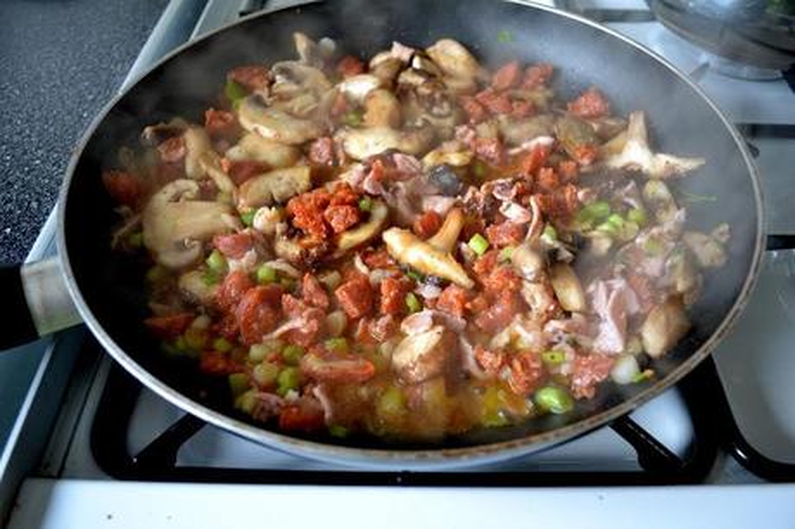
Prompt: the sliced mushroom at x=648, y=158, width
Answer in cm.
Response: 3.1 cm

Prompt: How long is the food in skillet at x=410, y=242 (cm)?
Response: 24.1 cm

